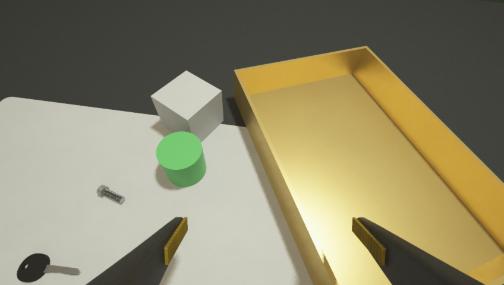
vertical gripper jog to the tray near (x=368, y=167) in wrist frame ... 0.8 cm up
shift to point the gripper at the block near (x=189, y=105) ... 7.1 cm to the left, 7.3 cm up
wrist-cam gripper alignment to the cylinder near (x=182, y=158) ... 7.2 cm to the left, 2.7 cm up
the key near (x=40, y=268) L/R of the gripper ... Left
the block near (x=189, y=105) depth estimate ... 22.0 cm
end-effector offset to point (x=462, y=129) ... 25.6 cm to the right, 4.7 cm up, 16.3 cm forward
